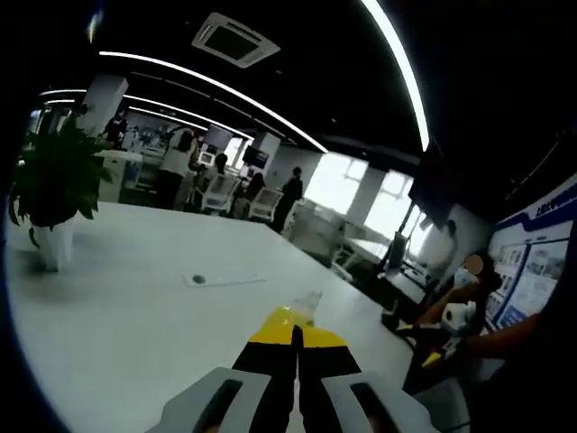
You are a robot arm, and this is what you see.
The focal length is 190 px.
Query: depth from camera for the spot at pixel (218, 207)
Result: It's roughly 2.528 m from the lens.
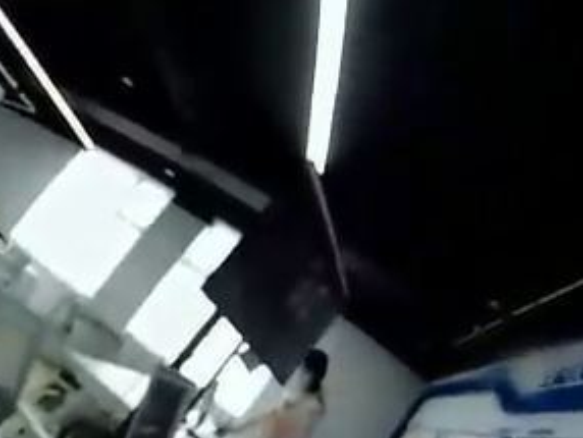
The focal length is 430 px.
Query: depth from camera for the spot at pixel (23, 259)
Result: It's roughly 3.831 m from the lens.
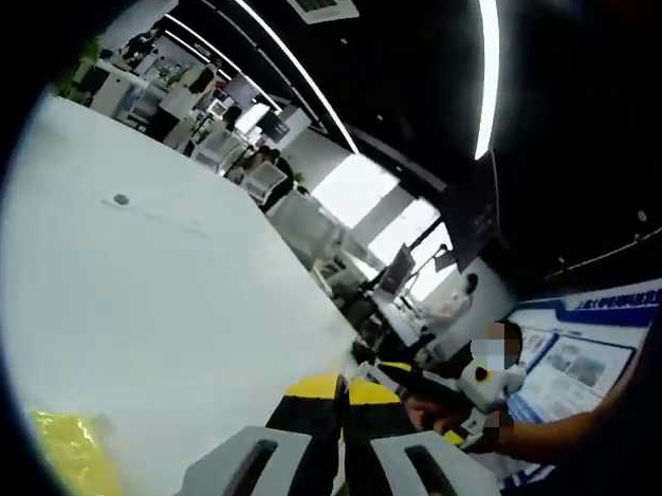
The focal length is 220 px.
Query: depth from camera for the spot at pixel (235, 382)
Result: It's roughly 0.238 m from the lens.
